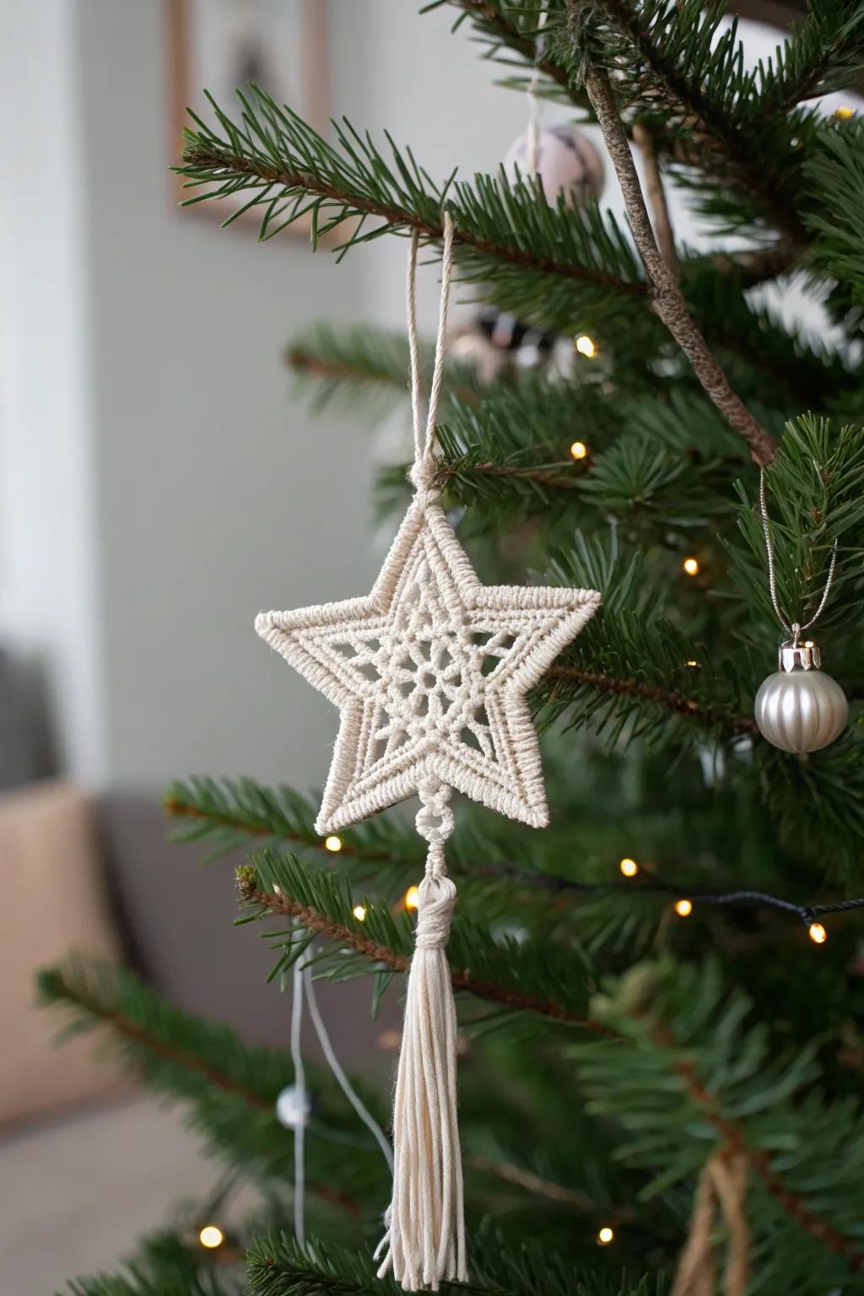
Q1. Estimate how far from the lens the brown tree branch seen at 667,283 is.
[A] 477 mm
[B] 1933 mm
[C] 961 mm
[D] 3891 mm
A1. A

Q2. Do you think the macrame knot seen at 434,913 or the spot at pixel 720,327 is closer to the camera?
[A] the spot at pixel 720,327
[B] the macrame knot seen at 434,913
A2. B

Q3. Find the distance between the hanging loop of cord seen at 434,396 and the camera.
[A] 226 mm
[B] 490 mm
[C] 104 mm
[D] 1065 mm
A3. B

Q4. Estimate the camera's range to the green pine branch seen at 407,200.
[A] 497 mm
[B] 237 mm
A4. A

